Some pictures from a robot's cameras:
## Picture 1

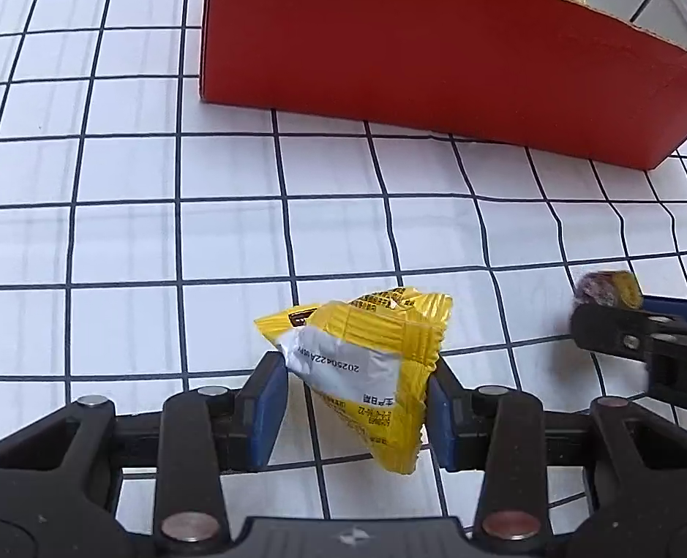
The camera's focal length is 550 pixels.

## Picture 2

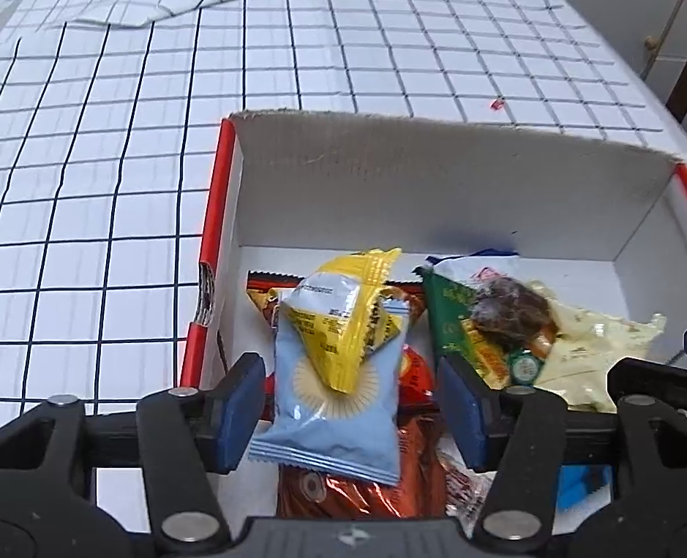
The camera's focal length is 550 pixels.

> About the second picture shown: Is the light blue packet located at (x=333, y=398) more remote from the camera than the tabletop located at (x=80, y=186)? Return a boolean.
False
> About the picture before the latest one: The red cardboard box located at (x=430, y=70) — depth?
The distance between the camera and the red cardboard box located at (x=430, y=70) comes out to 23.8 cm.
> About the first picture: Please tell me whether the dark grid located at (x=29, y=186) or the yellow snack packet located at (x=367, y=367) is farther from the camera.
Of the two, the dark grid located at (x=29, y=186) and the yellow snack packet located at (x=367, y=367), the farther is the dark grid.
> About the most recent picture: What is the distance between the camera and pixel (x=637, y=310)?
The range from the camera to pixel (x=637, y=310) is 35.2 cm.
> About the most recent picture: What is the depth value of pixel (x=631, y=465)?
Pixel (x=631, y=465) appears at a camera distance of 7.3 cm.
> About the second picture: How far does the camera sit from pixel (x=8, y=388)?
From where the picture was taken, pixel (x=8, y=388) is about 28.4 cm away.
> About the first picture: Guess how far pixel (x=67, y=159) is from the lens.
The z-distance from the camera to pixel (x=67, y=159) is 23.0 cm.
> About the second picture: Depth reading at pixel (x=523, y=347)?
In camera coordinates, pixel (x=523, y=347) has a depth of 29.5 cm.
